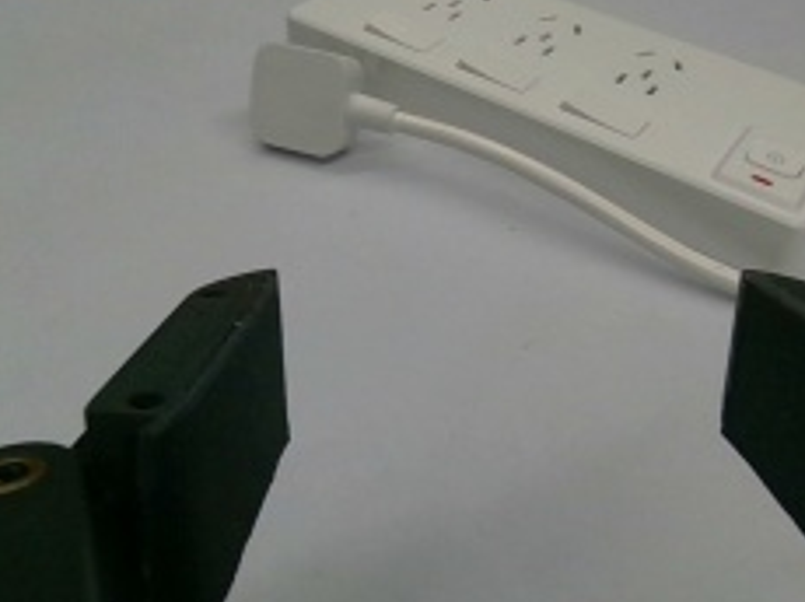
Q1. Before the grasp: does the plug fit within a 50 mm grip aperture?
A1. yes

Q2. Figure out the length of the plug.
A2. 51 mm

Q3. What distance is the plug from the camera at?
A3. 267 mm

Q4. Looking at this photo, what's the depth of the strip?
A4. 284 mm

